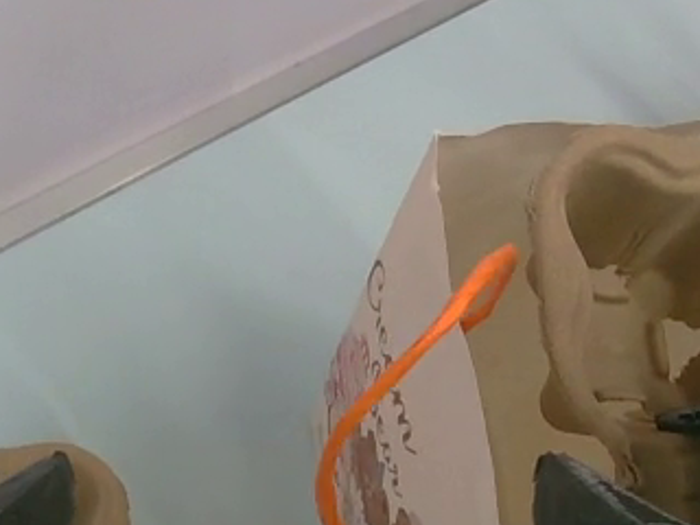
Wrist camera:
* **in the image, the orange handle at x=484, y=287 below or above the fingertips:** above
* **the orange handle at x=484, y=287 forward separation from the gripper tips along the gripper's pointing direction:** 0.091 m
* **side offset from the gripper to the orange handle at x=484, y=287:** right: 0.051 m
